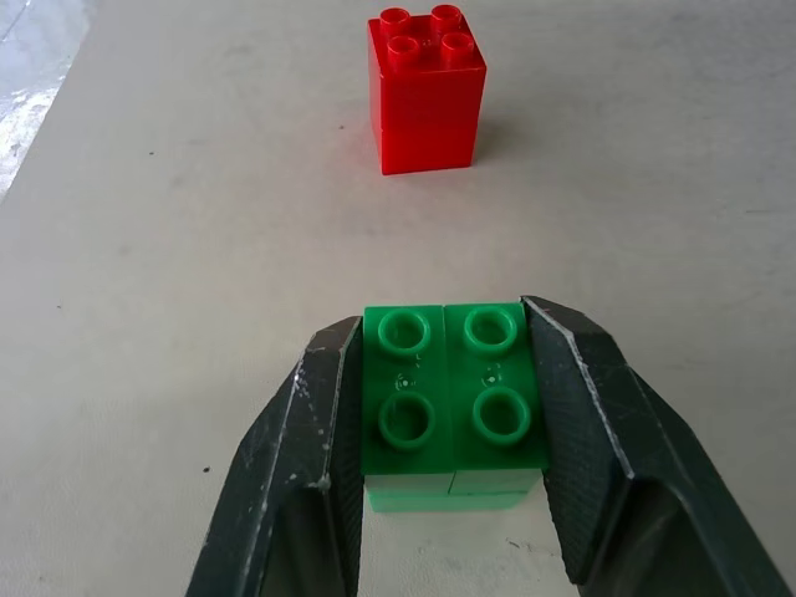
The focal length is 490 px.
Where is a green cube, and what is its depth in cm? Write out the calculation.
Position in the image: (449, 394)
Endpoints: (451, 305), (456, 509)
Size in pixels = sqrt((456 - 451)^2 + (509 - 305)^2) = 204 px
True size ≈ 3.8 cm
Distance = focal length * true size / size in pixels = 490 * 3.8 / 204 = 9.1 cm
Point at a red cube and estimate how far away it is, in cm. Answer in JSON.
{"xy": [423, 92], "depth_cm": 14.3}
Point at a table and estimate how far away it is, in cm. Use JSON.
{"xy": [187, 249], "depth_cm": 14.7}
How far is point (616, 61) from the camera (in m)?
0.195
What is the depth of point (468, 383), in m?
0.088
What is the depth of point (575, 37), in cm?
20.3
